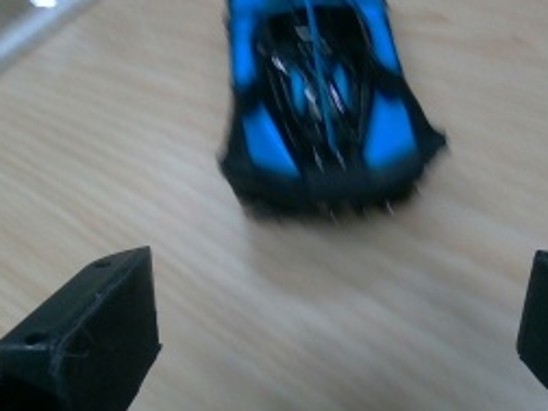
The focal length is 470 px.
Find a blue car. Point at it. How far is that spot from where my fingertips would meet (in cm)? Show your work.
Where the fingertips would meet: pixel (327, 290), depth ≈ 11.2 cm
Blue car: pixel (333, 142), depth ≈ 14.8 cm
Ahead = object depth - fingertip depth = 14.8 - 11.2 = 3.6 cm
Right of the fingertips ≈ 0.5 cm
Down from the fingertips ≈ -4.4 cm
Total distance = √(ahead² + right² + down²) = √(3.6² + 0.5² + (-4.4)²) = 5.7 cm
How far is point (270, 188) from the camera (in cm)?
14.2
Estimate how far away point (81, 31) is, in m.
0.23
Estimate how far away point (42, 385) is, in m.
0.06
